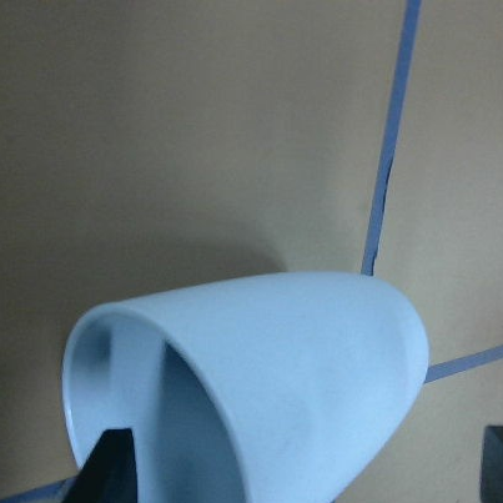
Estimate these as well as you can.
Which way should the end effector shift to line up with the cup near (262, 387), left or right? Left for the cup near (262, 387).
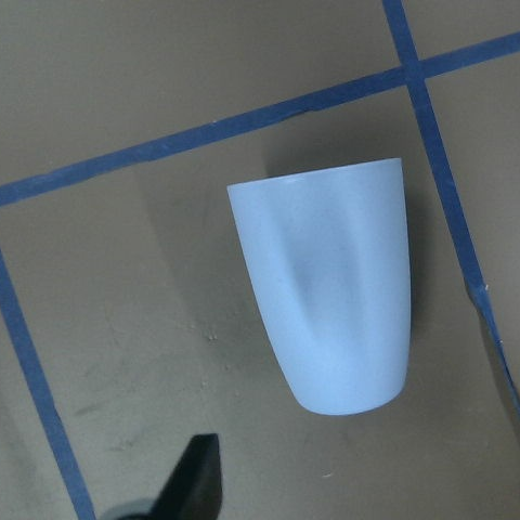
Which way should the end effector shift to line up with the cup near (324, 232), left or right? Left for the cup near (324, 232).
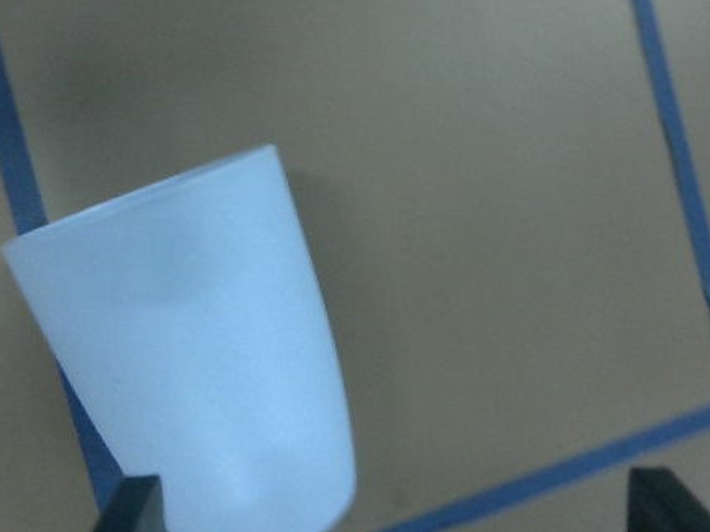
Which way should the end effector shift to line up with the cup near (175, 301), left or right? Left for the cup near (175, 301).
